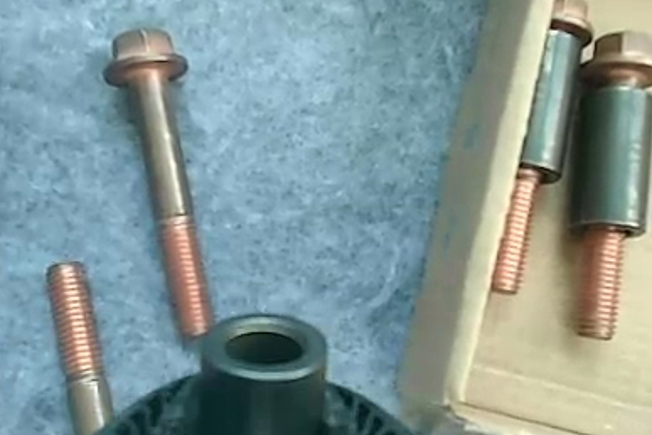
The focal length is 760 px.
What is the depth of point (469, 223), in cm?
15.2
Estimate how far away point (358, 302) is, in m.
0.192
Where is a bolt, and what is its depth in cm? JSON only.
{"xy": [144, 64], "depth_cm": 18.2}
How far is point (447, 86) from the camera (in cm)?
20.1
